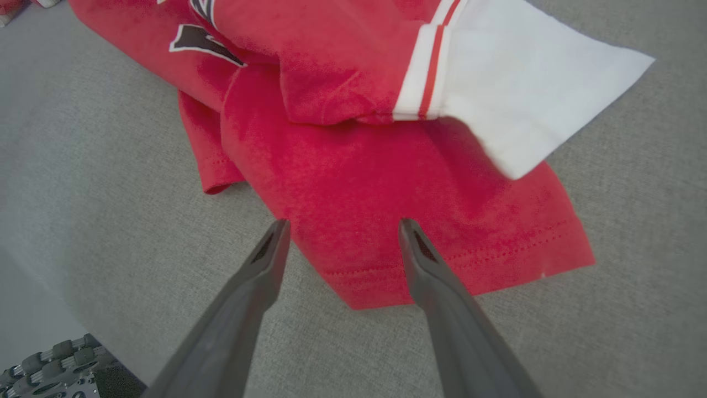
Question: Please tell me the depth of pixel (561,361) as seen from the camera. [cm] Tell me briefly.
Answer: Maybe 10.5 cm.

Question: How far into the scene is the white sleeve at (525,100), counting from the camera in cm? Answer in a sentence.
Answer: That's 13.5 cm.

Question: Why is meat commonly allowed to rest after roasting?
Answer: Resting helps the meat retain its juices when it is carved.

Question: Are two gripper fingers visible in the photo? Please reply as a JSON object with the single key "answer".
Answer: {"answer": "yes"}

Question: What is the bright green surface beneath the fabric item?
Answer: The surface is grey, not green.

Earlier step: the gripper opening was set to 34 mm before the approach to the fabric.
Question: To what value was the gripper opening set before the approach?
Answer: The gripper opening was set to 34 mm.

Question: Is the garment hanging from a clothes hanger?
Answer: No, the garment is not on a hanger.

